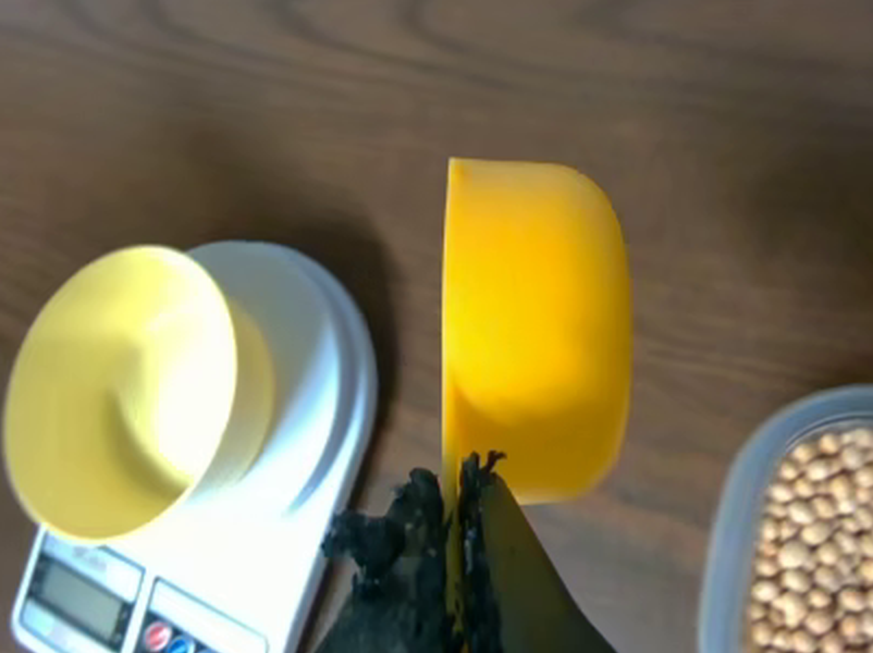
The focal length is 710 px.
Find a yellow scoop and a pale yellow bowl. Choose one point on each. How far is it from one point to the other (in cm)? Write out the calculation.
Yellow scoop: at (536, 277), depth ~ 11.1 cm
Pale yellow bowl: at (140, 388), depth ~ 32.8 cm
Offset in the image plane ~ 16.0 cm
Depth offset = 32.8 - 11.1 = 21.7 cm
Total distance = sqrt(offset in the image plane**2 + depth offset**2) = sqrt(16.0**2 + 21.7**2) = 27.0 cm
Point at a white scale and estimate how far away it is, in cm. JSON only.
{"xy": [173, 604], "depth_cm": 31.3}
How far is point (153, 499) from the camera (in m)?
0.305
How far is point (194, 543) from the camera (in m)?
0.314
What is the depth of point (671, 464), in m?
0.279
